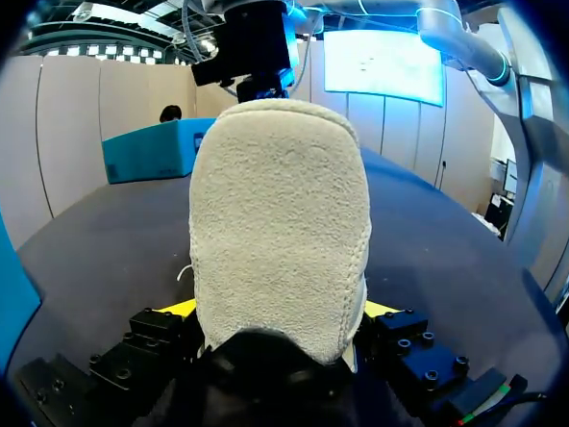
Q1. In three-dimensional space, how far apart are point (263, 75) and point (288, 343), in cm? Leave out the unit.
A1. 21.0

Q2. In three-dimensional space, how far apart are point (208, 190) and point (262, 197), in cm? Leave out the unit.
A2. 2.0

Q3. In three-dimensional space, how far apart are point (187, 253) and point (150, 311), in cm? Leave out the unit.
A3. 11.6

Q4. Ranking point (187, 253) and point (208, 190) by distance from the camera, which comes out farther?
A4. point (187, 253)

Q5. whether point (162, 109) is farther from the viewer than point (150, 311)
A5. yes

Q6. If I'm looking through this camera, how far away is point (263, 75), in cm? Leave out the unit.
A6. 16.5

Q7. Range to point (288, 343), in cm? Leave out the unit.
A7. 6.2

